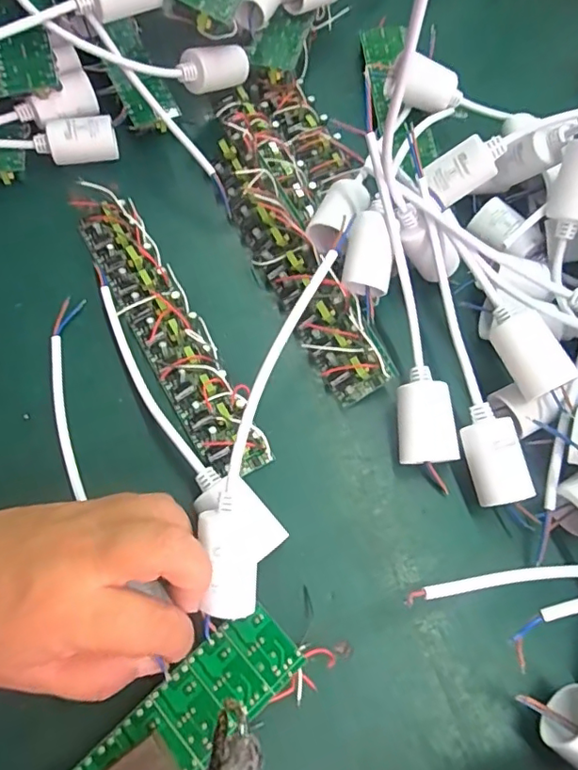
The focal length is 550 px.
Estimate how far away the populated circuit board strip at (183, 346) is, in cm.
32.8
